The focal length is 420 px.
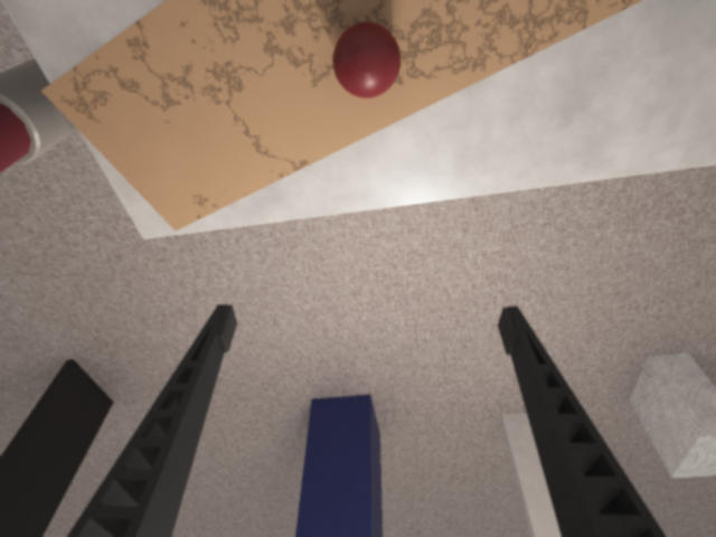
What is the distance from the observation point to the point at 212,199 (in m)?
0.546

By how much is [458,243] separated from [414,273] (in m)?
0.220

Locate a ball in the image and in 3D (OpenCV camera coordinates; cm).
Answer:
(366, 59), at (0.8, -18.8, 37.5)

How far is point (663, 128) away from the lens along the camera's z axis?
476mm

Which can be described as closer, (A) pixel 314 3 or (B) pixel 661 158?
(A) pixel 314 3

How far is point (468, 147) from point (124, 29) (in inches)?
15.22

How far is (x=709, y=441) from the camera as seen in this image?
1.720m

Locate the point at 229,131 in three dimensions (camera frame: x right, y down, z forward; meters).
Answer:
(-0.150, -0.160, 0.487)

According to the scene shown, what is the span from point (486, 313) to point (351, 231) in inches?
29.16

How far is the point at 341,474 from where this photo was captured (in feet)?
6.429

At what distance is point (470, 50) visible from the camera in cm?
42.8

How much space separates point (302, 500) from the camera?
74.75 inches

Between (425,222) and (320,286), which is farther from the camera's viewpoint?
(320,286)

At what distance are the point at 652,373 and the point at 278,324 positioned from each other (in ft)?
5.912

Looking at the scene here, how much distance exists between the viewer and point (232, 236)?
5.303ft

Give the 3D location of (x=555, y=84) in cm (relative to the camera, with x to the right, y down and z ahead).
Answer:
(21.2, -19.8, 44.8)

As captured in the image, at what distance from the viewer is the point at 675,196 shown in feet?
4.824

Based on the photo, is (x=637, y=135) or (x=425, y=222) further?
(x=425, y=222)
